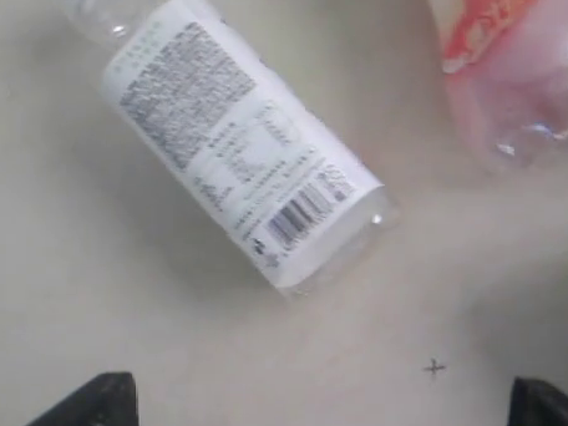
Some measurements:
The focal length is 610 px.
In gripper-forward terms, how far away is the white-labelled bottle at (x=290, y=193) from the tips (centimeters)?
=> 12.7 centimeters.
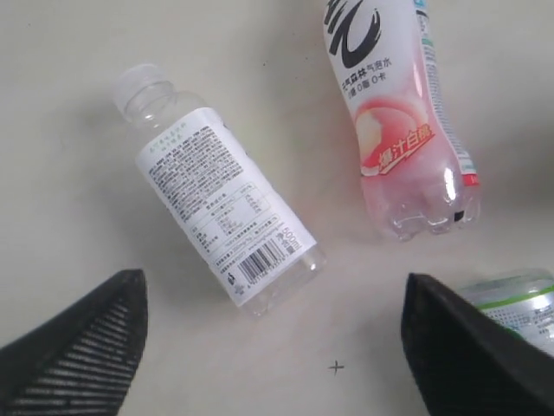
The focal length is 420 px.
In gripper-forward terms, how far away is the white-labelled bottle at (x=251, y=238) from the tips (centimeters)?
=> 11.8 centimeters.
